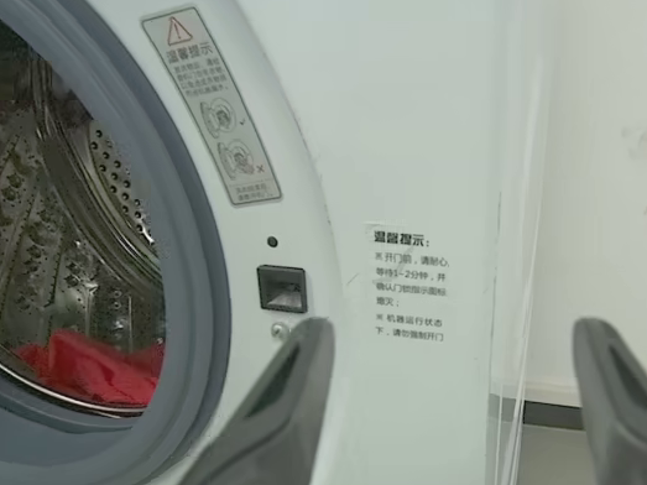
Say which is nearer to the lens: the machine at <400, 50> or pixel <615, 157>.
=> machine at <400, 50>
Taking depth into account, what's the distance between pixel <27, 244> and the machine at <400, 50>? Report lengths in inches.
=> 25
Which is further off, pixel <583, 37> or pixel <37, 470>?
=> pixel <583, 37>
Okay, how far behind pixel <88, 81> does pixel <27, 244> sit? Report lengths in inches.
=> 18
